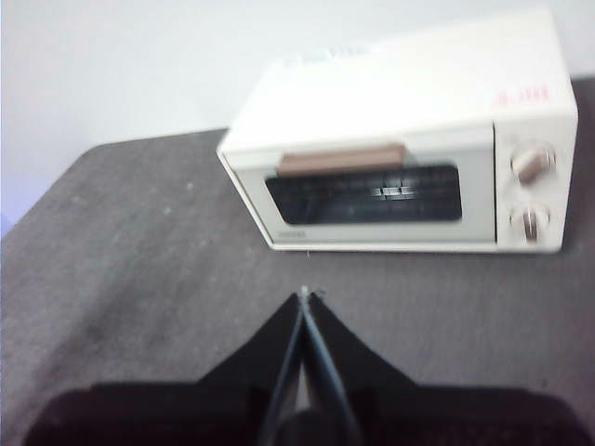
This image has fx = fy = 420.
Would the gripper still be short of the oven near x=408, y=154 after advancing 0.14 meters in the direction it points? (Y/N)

Y

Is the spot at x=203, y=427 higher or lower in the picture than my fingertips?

Lower

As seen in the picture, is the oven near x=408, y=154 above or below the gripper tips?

Above

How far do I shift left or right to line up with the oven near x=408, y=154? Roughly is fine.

Right 4 inches

